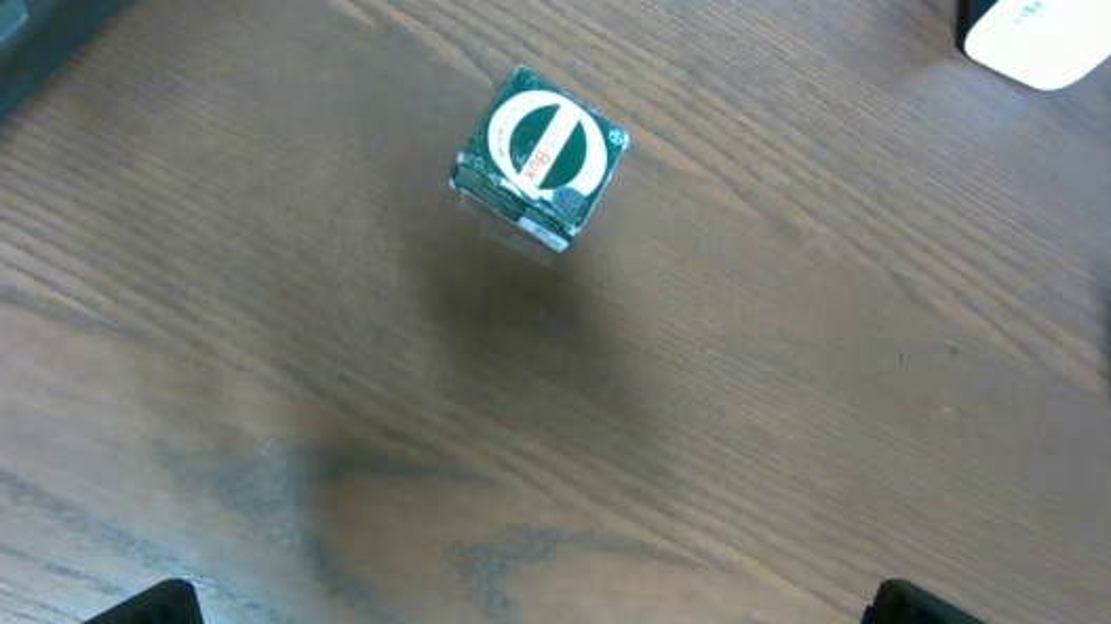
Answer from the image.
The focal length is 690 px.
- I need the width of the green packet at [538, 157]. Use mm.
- 62 mm
